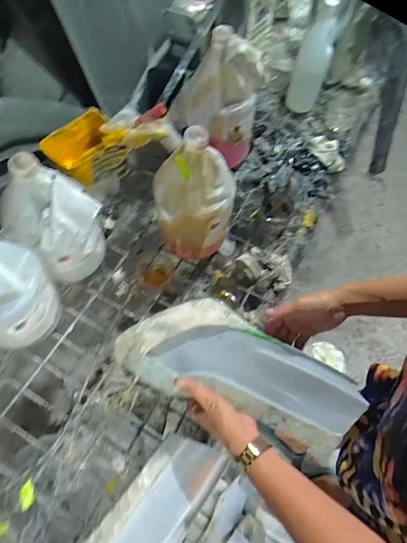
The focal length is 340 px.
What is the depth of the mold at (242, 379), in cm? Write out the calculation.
Endpoints: (132, 326), (363, 413)
Actual span ≈ 37.0 cm
Span in the image = √((363 - 132)² + (413 - 326)²) = 247 px
Distance = focal length × actual span / span in the image = 340 × 37.0 / 247 = 50.9 cm
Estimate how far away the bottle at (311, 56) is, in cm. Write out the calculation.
Endpoints: (329, 13), (296, 113)
Actual span ≈ 28.1 cm
Span in the image = √((329 - 296)² + (113 - 13)²) = 105 px
Distance = focal length × actual span / span in the image = 340 × 28.1 / 105 = 91.0 cm
